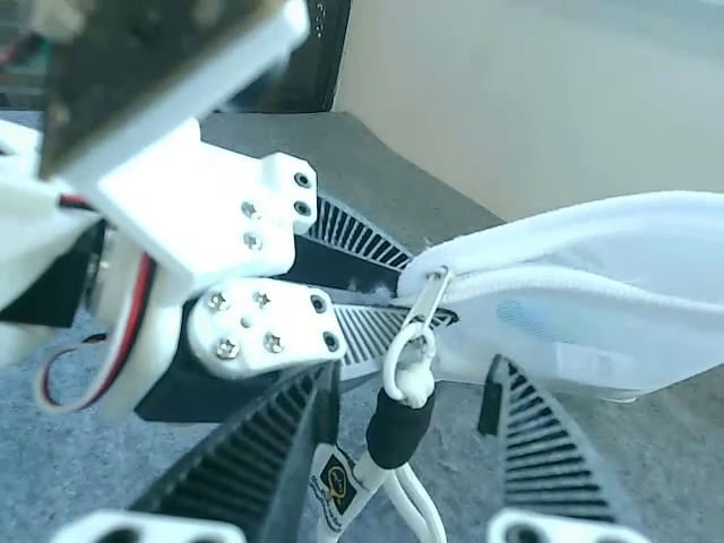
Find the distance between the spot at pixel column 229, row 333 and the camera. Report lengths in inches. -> 5.0in
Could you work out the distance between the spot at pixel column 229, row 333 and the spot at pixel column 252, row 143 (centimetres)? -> 51.9cm
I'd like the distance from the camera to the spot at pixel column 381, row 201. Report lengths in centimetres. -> 54.7cm
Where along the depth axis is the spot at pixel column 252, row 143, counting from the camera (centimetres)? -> 60.5cm
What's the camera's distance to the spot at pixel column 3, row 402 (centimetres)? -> 24.0cm
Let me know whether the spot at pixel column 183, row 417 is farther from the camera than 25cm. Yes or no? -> No
